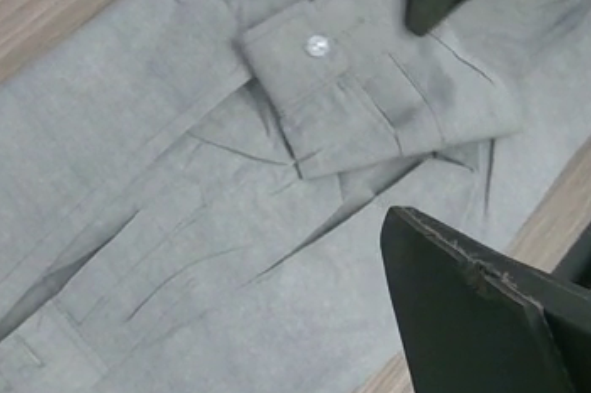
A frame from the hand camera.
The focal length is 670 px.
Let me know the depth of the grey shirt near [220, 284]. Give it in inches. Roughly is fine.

14 inches

